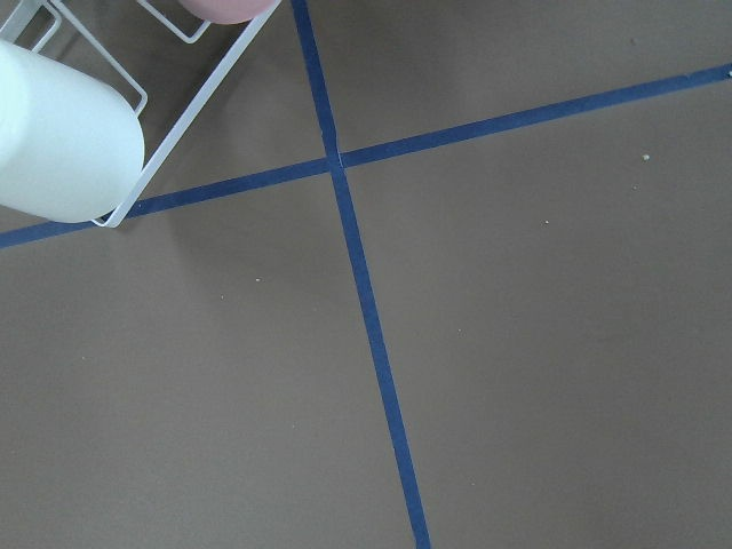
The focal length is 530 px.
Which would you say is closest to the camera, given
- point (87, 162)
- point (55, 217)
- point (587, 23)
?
point (87, 162)

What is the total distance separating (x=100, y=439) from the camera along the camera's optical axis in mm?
357

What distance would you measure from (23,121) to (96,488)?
0.264 m

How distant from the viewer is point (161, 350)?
355mm

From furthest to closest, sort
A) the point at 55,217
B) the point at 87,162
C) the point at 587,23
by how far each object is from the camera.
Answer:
the point at 587,23 → the point at 55,217 → the point at 87,162

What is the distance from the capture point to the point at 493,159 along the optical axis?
0.348 meters

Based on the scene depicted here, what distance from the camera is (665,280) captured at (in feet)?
1.143

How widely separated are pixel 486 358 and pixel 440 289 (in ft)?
0.179

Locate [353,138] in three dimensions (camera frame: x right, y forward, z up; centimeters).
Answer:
(-0.8, 35.0, 9.1)

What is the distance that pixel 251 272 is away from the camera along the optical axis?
35.3cm

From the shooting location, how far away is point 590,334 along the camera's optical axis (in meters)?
0.350

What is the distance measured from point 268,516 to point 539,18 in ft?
1.227

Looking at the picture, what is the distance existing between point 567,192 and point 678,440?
0.590 ft

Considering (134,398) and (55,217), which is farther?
(134,398)

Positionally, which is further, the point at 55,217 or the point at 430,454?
the point at 430,454

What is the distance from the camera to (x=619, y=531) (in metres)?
0.353

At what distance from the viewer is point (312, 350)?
35.4 cm

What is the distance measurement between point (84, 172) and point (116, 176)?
1.9 centimetres

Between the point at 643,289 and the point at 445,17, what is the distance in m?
0.220

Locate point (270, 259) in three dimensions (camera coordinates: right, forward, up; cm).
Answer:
(-6.4, 35.3, 1.2)

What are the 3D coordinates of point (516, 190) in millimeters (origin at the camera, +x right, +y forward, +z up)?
(98, 349, 57)

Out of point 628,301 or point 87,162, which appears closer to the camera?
point 87,162

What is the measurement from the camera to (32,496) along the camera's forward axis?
0.359 metres
